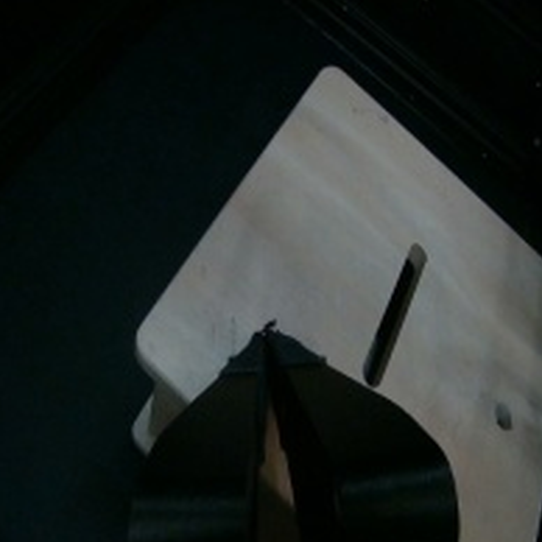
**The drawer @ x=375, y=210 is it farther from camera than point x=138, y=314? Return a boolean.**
False

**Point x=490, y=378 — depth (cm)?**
Looks like 19.1 cm.

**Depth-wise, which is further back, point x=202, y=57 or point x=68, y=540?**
Farther: point x=202, y=57

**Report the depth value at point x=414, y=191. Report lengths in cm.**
Around 21.9 cm.

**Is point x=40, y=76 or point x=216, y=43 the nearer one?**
That's point x=40, y=76.

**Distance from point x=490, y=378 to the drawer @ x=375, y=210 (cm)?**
7.5 cm or so.

